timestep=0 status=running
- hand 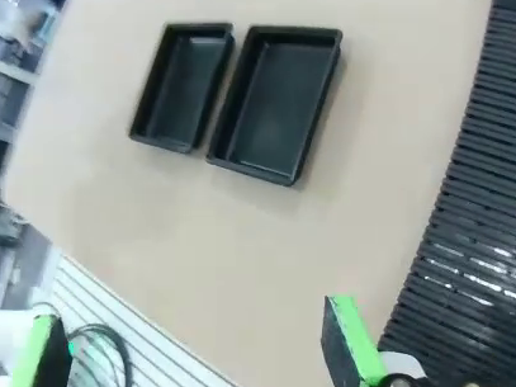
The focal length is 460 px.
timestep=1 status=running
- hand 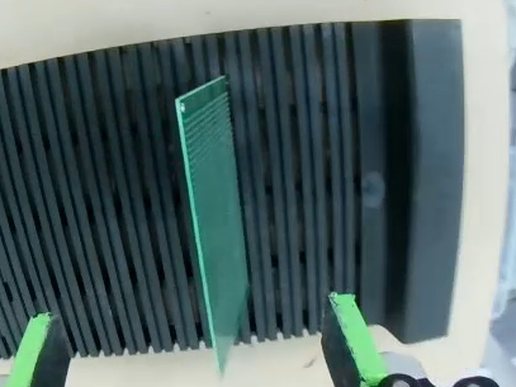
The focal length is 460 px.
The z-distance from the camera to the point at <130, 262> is 244 mm.
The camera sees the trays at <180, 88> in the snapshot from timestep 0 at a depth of 665 mm.
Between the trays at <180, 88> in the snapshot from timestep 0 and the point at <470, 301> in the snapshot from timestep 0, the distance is 491 mm.
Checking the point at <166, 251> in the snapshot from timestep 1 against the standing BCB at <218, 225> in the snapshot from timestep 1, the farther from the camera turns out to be the point at <166, 251> in the snapshot from timestep 1.
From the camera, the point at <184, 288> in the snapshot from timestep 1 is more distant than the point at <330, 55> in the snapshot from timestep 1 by 33 mm.
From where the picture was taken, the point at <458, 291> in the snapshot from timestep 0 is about 381 mm away.
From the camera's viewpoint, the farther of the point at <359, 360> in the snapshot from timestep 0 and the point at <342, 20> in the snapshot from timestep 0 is the point at <342, 20> in the snapshot from timestep 0.
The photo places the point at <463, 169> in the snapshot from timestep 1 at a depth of 218 mm.
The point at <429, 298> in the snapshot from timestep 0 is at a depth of 394 mm.
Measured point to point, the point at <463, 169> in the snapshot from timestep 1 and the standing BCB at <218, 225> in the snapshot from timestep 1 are 126 mm apart.
